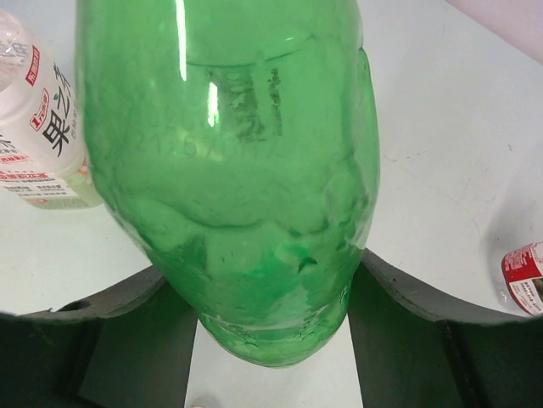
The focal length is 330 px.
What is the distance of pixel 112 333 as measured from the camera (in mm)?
64

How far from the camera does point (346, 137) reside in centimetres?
7.0

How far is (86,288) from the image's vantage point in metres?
0.310

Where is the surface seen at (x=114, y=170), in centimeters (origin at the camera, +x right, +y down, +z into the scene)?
(-3.2, -0.7, 6.6)

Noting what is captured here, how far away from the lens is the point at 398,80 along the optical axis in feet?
1.470

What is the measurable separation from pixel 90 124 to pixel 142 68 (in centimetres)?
1.7

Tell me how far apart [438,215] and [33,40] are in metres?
0.405

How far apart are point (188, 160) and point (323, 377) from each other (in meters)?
0.312

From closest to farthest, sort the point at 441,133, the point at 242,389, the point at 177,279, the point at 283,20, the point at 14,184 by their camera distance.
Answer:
the point at 283,20
the point at 177,279
the point at 14,184
the point at 242,389
the point at 441,133

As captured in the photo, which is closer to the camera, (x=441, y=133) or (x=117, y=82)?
(x=117, y=82)

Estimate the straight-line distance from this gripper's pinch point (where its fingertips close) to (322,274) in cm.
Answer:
6.7

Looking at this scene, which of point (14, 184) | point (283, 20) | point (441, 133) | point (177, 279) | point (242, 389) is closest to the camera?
point (283, 20)

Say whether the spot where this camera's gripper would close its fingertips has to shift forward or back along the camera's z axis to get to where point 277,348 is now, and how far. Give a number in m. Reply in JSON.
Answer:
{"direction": "back", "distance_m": 0.047}

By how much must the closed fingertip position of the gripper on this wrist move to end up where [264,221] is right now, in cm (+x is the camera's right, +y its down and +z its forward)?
(-0.1, -1.4, -8.2)

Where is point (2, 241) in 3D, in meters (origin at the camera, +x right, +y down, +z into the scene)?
(-0.261, 0.034, 0.313)

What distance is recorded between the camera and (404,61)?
18.14 inches

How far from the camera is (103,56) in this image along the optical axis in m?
0.061

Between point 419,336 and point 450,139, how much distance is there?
0.427 metres

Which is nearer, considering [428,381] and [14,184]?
[428,381]

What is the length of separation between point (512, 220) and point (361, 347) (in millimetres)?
389

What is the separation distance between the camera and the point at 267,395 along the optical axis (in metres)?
0.303

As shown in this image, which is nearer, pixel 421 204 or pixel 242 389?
pixel 242 389

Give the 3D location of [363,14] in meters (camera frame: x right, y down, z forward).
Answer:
(0.129, -0.281, 0.480)

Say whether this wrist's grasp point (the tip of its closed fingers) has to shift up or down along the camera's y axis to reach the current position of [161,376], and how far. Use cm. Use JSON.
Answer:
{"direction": "down", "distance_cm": 3.0}

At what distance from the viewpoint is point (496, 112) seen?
45.5cm

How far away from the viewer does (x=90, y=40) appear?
6.1cm
